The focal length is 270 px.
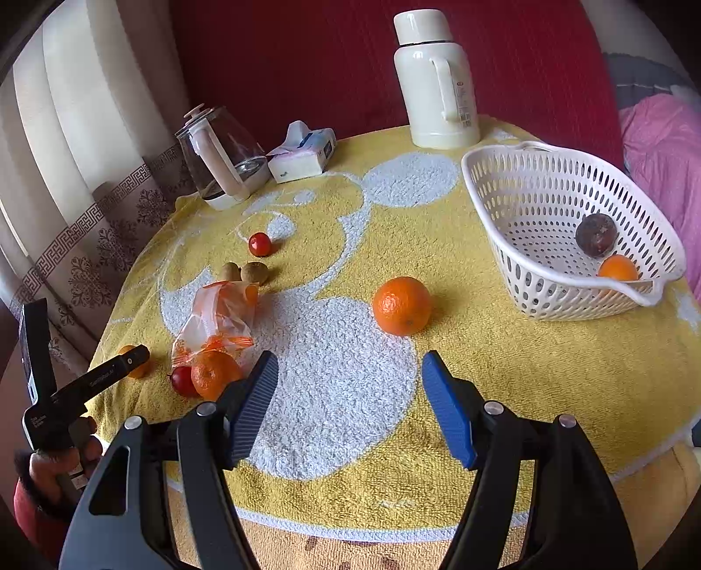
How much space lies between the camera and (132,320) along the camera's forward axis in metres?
0.31

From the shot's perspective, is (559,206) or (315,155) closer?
(559,206)

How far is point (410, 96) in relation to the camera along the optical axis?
34.5 cm

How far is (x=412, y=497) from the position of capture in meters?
0.11

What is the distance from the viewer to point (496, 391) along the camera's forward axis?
0.13 meters

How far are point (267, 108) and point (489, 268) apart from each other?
3.291 feet

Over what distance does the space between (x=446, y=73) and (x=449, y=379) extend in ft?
1.23

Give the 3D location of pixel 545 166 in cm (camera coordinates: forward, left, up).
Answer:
(17.9, -18.1, 11.1)

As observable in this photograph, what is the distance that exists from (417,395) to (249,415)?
10.4 cm

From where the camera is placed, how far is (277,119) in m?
0.85

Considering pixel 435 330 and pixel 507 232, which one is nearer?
pixel 435 330

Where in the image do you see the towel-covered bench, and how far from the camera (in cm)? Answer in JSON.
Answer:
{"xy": [504, 377], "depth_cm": 13.8}

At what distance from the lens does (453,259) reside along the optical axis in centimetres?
21.4

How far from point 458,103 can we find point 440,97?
0.03 m

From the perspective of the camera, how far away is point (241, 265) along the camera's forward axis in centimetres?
30.8

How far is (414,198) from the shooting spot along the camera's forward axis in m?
0.29

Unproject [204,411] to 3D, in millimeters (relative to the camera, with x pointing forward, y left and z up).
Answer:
(73, 47, -41)

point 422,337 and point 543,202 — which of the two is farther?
point 543,202
